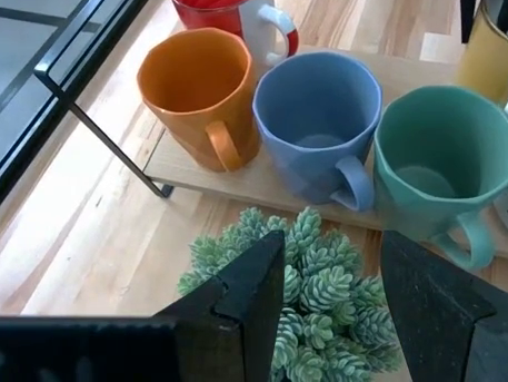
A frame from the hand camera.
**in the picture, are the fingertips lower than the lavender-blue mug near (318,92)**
yes

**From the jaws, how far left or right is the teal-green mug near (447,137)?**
9.9 cm right

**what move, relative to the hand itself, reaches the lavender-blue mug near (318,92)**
0.0 cm left / 2.6 cm up / 19.6 cm forward

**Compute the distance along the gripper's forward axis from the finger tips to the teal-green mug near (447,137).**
17.6 cm

